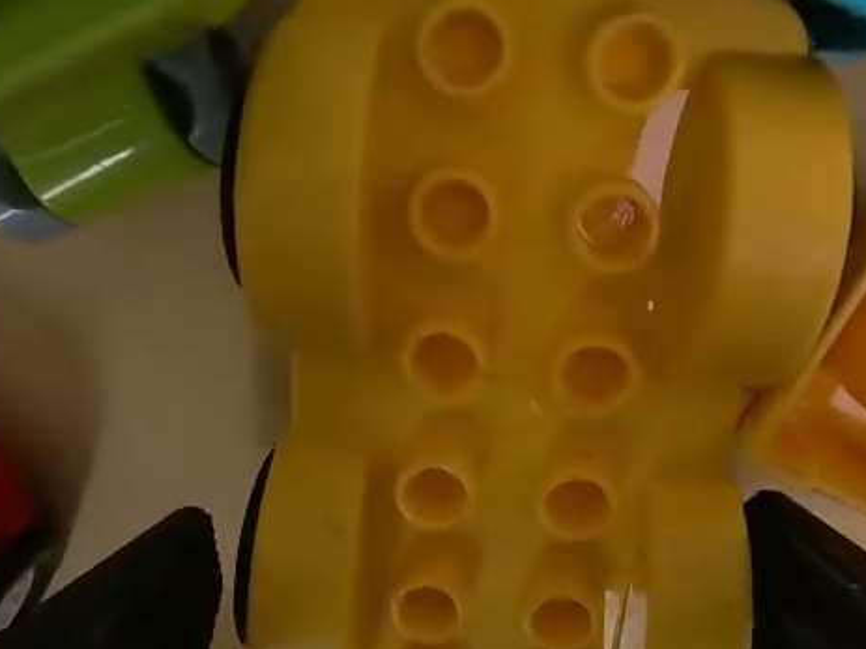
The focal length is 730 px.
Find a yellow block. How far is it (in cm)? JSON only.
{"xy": [504, 511], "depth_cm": 8.0}
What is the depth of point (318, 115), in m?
0.065
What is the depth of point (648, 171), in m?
0.071
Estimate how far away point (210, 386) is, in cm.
10.9
